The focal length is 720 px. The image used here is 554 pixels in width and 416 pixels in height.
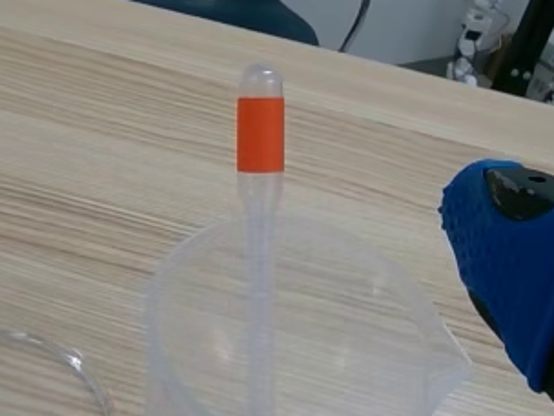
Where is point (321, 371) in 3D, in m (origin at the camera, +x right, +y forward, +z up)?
(0.013, 0.214, -0.048)

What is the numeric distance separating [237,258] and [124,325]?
104 mm

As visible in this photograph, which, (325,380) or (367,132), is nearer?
(325,380)

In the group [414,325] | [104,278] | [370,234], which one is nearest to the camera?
[414,325]

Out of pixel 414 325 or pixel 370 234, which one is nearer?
pixel 414 325

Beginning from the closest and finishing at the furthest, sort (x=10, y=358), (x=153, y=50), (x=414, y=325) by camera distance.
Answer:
(x=414, y=325) → (x=10, y=358) → (x=153, y=50)

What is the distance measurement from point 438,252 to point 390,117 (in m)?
0.114

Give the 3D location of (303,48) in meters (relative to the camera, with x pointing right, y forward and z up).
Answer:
(0.017, 0.480, 0.108)

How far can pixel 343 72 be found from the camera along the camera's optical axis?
0.468 m

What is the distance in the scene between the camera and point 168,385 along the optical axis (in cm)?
15.8

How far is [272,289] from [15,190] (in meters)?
0.175

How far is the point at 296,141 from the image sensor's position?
0.400 m

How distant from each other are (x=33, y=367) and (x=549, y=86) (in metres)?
1.954

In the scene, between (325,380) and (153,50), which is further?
(153,50)

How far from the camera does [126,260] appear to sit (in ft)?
1.014

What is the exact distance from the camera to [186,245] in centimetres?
18.8

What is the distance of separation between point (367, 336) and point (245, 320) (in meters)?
0.035

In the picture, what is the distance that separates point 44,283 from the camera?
0.952ft

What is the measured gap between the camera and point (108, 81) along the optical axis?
406 millimetres

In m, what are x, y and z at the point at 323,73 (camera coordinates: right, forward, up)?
(0.030, 0.460, 0.087)

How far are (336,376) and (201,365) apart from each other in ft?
0.142

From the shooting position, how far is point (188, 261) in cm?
18.8

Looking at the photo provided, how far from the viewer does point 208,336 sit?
0.192m
